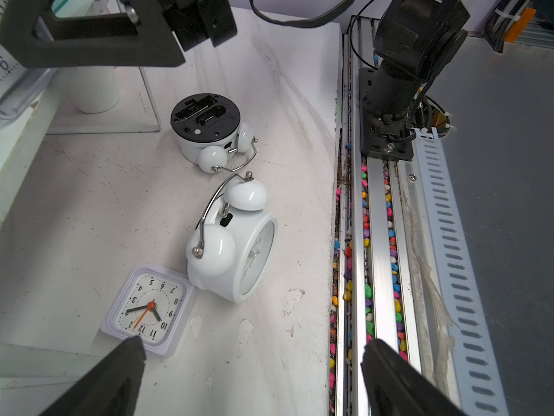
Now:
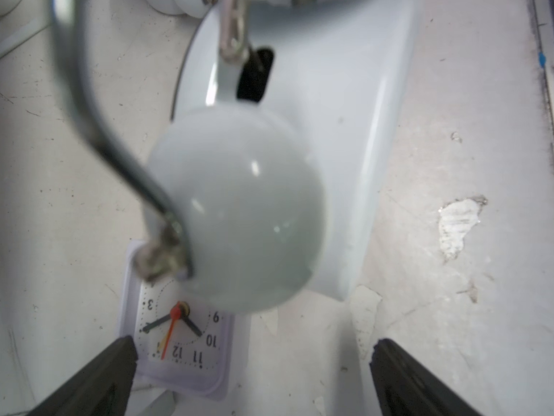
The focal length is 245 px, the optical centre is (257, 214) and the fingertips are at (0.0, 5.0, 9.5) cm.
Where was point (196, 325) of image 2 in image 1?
[159, 315]
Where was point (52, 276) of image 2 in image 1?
[53, 274]
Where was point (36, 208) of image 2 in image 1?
[59, 227]
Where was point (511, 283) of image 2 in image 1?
[307, 330]
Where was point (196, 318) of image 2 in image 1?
[160, 311]
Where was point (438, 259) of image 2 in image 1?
[281, 313]
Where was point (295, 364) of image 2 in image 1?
[201, 357]
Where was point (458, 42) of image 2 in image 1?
[307, 226]
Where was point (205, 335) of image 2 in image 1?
[161, 322]
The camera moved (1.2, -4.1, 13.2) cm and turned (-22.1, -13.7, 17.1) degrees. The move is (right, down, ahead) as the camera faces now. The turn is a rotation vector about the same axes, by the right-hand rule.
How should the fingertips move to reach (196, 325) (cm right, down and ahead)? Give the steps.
In image 1: (159, 315)
Lens distortion: small
With the camera's turn undone = (159, 315) rotated by (22.1, 13.7, -17.1) degrees = (243, 226)
Parallax in y = 226 - 325 = -99 px
Pixels from centre = 226 - 214 = 12 px
Depth = (focal length · move down - pixels from centre · move ahead) / parallax = (245 · (-4.1) - 12 · 13.2) / (-99) = (-1004.5 - 158.4) / (-99) = -1162.9 / (-99) = 11.7 cm
Right of the camera ≈ -2.9 cm
Down from the camera ≈ 5.0 cm
Offset = (right, down, depth) - fingertips = (-2.9, 5.0, 11.7) - (0.0, 5.0, 9.5) = (-2.9, 0.0, 2.2) cm
Between the fingers? no
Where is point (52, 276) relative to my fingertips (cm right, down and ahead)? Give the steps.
In image 1: (53, 274)
Lens distortion: small
With the camera's turn undone = (53, 274) rotated by (22.1, 13.7, -17.1) degrees = (152, 217)
Parallax in x = 152 - 52 = 100 px
Pixels from centre = 152 - 257 = -105 px
Depth = (focal length · move right - pixels from centre · move ahead) / parallax = (245 · 1.2 - (-105) · 13.2) / 100 = (294 - (-1386)) / 100 = 1680 / 100 = 16.8 cm
Right of the camera ≈ -14.1 cm
Down from the camera ≈ 4.0 cm
Offset = (right, down, depth) - fingertips = (-14.1, 4.0, 16.8) - (0.0, 5.0, 9.5) = (-14.1, -1.0, 7.3) cm
Between the fingers? no
